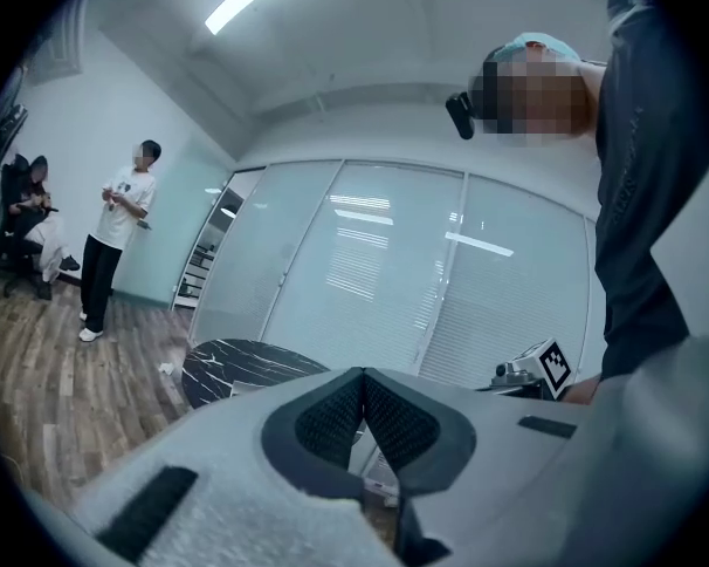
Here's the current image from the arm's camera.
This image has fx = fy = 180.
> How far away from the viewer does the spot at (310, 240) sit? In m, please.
about 1.342 meters
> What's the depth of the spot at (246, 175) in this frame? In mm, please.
about 2177 millimeters
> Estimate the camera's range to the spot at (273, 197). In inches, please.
about 64.9 inches
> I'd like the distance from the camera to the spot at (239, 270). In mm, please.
about 1517 millimeters
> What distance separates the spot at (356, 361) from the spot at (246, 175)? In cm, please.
about 289.7 centimeters
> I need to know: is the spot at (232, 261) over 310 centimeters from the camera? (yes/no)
no
